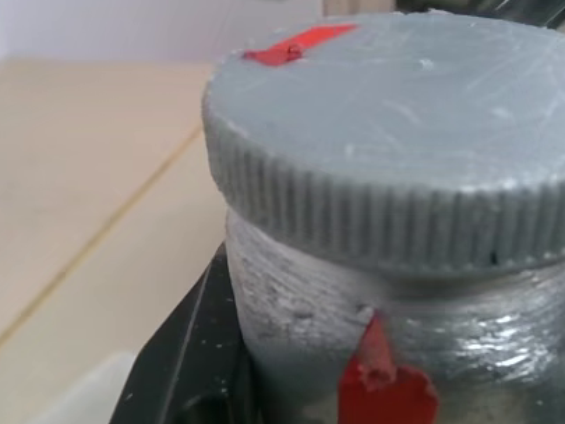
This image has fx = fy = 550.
distance from camera to point (71,267)?
(A) 38 cm (B) 21 cm

A

Estimate, in the real 3D scene, the distance from the jar at (424,329) to point (267,84).
(A) 2 cm (B) 6 cm (C) 1 cm (D) 3 cm

D

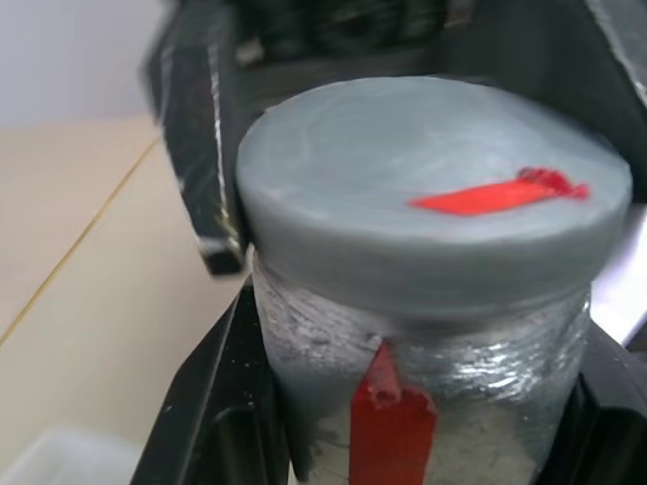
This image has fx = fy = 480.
distance from camera to the jar at (468,438)?
(A) 12 cm (B) 1 cm (C) 3 cm (D) 6 cm

D

Estimate, in the real 3D scene, the distance from the jar at (468,438) to point (274,355). Roughly is fine.

3 cm

